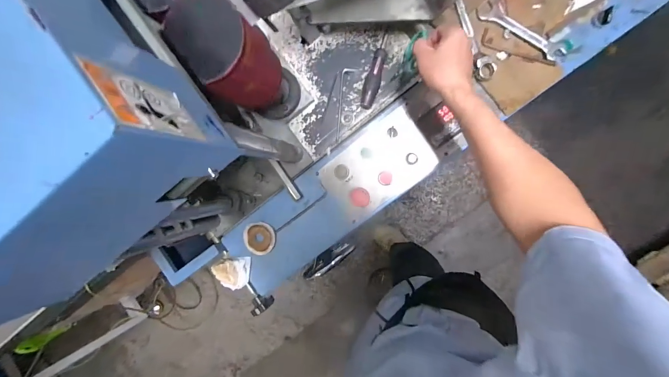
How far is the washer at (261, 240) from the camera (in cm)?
66.1
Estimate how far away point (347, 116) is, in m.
0.616
